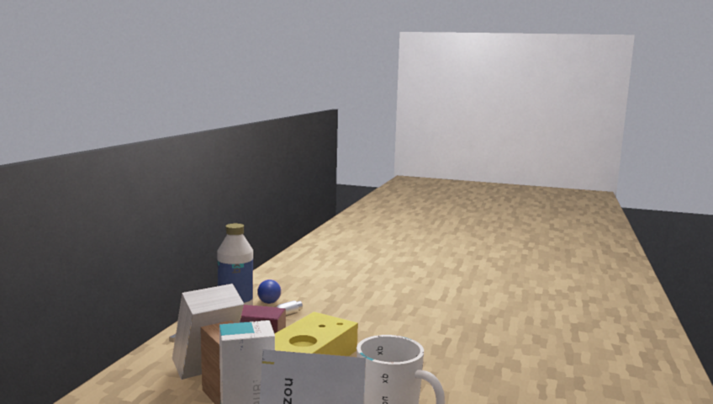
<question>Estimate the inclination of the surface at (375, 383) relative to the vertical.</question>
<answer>2 degrees</answer>
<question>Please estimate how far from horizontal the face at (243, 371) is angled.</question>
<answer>90 degrees</answer>
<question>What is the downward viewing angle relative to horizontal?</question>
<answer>12 degrees</answer>
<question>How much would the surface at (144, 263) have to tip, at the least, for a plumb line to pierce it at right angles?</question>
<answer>90 degrees</answer>
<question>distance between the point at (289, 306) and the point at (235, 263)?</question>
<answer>12 centimetres</answer>
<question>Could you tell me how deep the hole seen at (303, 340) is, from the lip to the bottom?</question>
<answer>1 centimetre</answer>
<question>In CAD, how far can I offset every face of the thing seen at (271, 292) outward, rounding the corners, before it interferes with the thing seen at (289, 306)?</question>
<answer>3 centimetres</answer>
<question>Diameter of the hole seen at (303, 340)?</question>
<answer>4 centimetres</answer>
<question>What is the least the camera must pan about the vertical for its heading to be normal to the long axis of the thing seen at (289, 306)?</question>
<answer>42 degrees</answer>
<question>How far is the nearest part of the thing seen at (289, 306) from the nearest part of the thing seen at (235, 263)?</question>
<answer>6 centimetres</answer>
